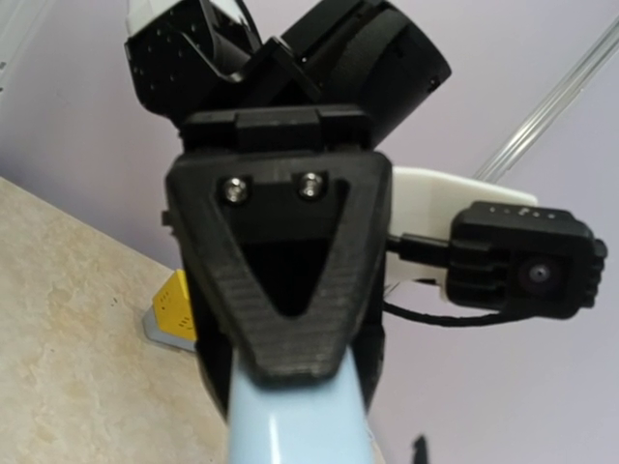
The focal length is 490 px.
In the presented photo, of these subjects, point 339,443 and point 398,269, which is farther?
point 398,269

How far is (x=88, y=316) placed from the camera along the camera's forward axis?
0.562 m

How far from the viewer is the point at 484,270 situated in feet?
0.530

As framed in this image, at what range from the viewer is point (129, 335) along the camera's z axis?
591 mm

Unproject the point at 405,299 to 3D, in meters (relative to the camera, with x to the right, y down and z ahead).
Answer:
(0.199, 0.132, 0.958)

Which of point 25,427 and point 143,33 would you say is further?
point 25,427

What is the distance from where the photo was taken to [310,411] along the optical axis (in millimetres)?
84

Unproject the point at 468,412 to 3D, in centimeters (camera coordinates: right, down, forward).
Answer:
(26.1, 28.7, 73.8)

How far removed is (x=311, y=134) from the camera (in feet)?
0.488

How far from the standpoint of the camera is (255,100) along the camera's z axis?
0.244 metres

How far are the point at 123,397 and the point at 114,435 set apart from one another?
55 mm

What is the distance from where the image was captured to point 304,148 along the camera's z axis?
0.492 feet

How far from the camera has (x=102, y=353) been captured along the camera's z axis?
532mm

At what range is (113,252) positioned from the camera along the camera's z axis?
70.6 cm

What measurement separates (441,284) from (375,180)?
0.217ft

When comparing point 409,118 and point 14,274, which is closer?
point 14,274

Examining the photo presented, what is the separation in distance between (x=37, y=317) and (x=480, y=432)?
0.639 m

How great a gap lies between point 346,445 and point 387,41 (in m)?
0.172

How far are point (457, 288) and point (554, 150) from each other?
0.816 meters

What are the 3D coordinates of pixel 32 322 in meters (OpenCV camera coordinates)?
(-0.294, 0.097, 0.488)

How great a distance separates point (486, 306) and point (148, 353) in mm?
512

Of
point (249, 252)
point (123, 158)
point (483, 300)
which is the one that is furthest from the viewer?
point (123, 158)

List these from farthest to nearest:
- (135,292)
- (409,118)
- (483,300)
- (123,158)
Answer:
(409,118) > (123,158) > (135,292) > (483,300)
